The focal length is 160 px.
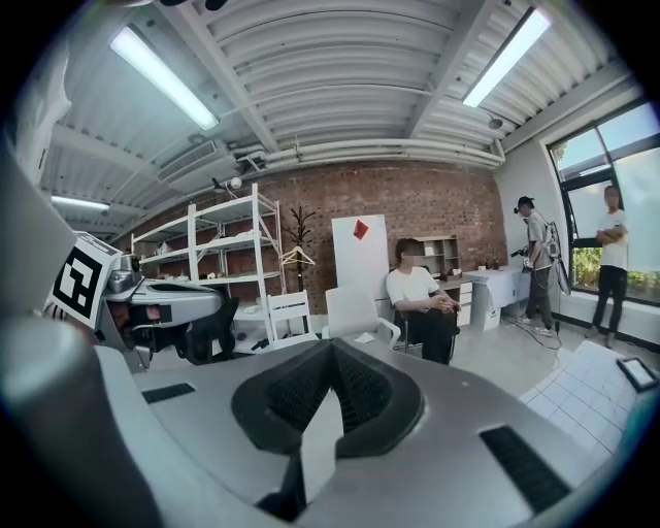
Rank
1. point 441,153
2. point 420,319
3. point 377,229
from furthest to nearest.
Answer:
point 441,153 → point 377,229 → point 420,319

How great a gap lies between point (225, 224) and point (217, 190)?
1.966 ft

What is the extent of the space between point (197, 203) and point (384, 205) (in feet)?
10.304

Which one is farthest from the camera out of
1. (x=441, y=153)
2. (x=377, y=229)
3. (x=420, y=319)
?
(x=441, y=153)

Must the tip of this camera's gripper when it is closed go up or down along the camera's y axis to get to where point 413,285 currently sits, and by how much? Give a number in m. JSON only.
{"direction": "down", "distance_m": 0.128}

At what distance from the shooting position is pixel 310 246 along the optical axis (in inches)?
83.34

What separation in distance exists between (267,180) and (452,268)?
2991 mm

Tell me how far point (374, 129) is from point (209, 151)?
2.184 meters

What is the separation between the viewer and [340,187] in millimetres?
2046

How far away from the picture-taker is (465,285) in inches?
62.58

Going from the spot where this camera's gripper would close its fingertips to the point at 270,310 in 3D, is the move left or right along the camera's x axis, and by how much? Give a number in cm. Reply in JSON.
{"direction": "left", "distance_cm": 52.4}

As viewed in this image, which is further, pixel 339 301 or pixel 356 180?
pixel 356 180

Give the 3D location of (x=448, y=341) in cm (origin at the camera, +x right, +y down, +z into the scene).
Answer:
(82.9, 54.4, 88.1)

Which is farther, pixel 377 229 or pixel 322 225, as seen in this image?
pixel 322 225

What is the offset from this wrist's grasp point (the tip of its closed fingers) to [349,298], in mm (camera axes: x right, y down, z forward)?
(179, 257, 1290)

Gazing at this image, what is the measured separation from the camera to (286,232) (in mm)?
2111

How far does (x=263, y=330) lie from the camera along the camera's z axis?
2.061 m

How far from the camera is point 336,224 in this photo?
147.4 centimetres

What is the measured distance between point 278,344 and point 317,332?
95.6 cm

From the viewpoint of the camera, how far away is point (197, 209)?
7.251ft

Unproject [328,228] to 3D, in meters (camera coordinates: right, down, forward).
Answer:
(-0.023, -0.490, 2.087)

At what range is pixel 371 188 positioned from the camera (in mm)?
2020

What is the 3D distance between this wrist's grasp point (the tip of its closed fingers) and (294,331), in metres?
2.277

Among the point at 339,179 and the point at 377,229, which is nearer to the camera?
the point at 377,229

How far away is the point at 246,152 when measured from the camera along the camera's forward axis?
1.665 meters

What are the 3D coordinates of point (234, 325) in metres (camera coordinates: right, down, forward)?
(-1.515, 0.967, 2.170)

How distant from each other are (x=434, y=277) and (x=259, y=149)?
9.388 ft
